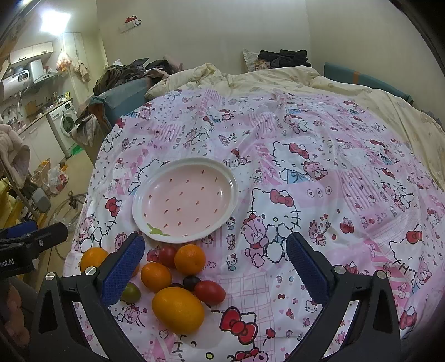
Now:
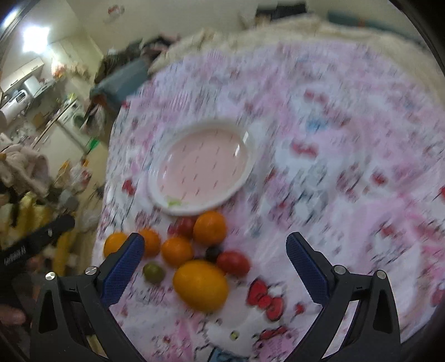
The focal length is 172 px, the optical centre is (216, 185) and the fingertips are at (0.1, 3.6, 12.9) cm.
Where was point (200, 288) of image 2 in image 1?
[180, 311]
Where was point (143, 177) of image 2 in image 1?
[128, 200]
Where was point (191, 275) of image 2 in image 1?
[171, 299]
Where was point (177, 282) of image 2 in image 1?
[156, 304]
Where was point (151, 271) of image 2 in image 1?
[128, 291]
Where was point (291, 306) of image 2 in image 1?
[261, 332]
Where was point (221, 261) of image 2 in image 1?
[199, 289]
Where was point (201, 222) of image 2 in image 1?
[183, 252]
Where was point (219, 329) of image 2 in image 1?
[194, 350]
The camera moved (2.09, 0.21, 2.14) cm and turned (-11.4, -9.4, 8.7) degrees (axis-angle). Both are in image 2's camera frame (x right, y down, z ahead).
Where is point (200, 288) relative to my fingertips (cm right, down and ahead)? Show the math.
Same point in image 1: (180, 311)
Lens distortion: too large to triangulate
Depth ~ 14.3 cm
Right of the camera ~ -1.5 cm
Down from the camera ~ 9.8 cm
Offset = (right, down, depth) - fingertips = (-1.5, 9.8, 14.3) - (0.1, 3.6, 12.9) = (-1.6, 6.2, 1.4) cm
Between the fingers? no
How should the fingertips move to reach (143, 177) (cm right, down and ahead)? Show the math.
Same point in image 1: (128, 200)
Lens distortion: too large to triangulate
Depth ~ 32.0 cm
Right of the camera ~ -14.4 cm
Down from the camera ~ -1.6 cm
Offset = (right, down, depth) - fingertips = (-14.4, -1.6, 32.0) - (0.1, 3.6, 12.9) = (-14.5, -5.2, 19.1) cm
Between the fingers? no
